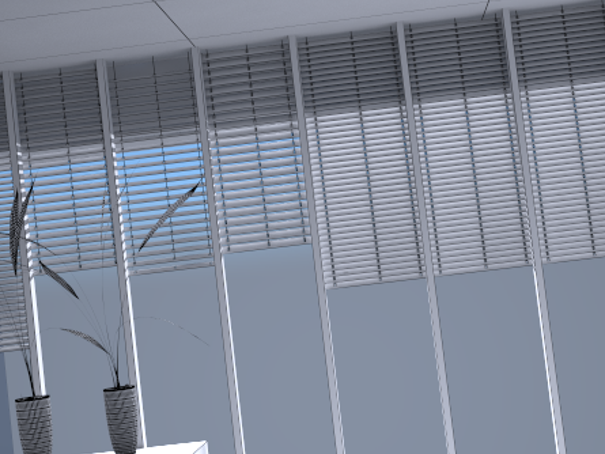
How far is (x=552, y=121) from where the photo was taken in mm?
7951

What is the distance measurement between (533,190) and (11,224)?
3.41m

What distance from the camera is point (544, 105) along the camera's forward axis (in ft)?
26.1

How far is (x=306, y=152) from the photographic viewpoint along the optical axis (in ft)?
26.1

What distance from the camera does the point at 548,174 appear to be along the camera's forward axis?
7.95m

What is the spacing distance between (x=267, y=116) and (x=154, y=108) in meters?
0.79

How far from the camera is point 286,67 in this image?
809cm

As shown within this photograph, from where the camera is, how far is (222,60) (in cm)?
816

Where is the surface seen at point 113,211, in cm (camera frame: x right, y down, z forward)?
(-126, -11, 803)

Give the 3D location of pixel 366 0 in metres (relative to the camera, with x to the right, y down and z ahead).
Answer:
(0.39, -1.37, 7.21)

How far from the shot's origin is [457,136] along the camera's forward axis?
26.3 feet

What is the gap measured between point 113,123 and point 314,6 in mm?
1794

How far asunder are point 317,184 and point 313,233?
1.17ft

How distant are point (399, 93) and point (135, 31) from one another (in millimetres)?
1830

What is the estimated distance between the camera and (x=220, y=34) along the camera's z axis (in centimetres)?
773

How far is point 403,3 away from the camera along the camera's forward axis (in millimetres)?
7399

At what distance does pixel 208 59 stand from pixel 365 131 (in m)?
1.17

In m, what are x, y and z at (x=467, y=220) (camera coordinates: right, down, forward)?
(1.10, -0.04, 7.98)
